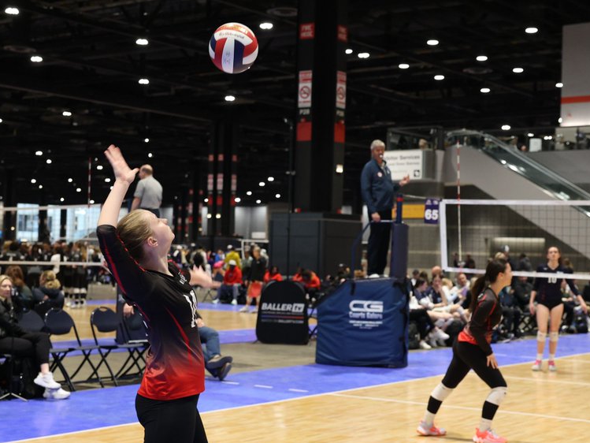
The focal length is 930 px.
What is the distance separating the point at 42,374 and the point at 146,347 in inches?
85.1

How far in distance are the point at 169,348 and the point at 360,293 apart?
9016 mm

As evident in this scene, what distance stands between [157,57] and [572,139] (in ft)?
46.1

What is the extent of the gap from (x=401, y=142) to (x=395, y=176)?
1.33m

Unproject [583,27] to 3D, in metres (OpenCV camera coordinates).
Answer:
(8.23, -5.55, 26.11)

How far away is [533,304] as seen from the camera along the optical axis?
12552 mm

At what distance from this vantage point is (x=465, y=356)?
24.5 feet

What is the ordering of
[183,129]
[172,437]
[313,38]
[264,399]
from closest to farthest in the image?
[172,437] < [264,399] < [313,38] < [183,129]

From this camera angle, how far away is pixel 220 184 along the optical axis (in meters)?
36.7

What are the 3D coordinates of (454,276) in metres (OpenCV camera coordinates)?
(4.12, 1.41, 23.69)

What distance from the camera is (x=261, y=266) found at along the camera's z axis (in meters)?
25.3

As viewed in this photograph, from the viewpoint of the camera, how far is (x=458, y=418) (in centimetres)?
873

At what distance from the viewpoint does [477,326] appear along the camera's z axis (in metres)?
7.38

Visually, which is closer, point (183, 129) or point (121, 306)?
point (121, 306)

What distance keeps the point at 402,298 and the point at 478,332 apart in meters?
4.92

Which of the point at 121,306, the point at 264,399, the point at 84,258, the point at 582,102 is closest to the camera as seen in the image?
the point at 264,399

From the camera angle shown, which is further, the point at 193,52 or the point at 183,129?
the point at 183,129

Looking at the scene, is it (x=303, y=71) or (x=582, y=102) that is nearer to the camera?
(x=303, y=71)

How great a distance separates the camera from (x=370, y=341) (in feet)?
41.3

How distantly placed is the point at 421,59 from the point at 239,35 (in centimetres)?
1960

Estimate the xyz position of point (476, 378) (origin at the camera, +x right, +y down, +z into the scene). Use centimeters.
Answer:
(234, 202, 1182)

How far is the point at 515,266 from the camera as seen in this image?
2268cm

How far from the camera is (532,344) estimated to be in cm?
1638
